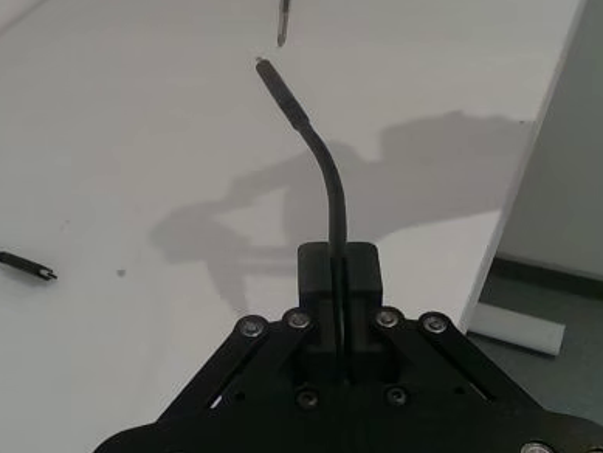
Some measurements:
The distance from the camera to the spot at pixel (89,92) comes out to 46.1 centimetres.
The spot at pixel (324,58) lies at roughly 42.7 centimetres from the camera.
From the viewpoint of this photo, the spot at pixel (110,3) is 56.6 centimetres away.
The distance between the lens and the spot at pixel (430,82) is 38.2 centimetres.
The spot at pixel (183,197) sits 35.5 centimetres from the camera.
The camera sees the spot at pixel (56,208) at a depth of 37.1 centimetres.
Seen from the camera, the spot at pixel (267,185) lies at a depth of 34.9 centimetres.
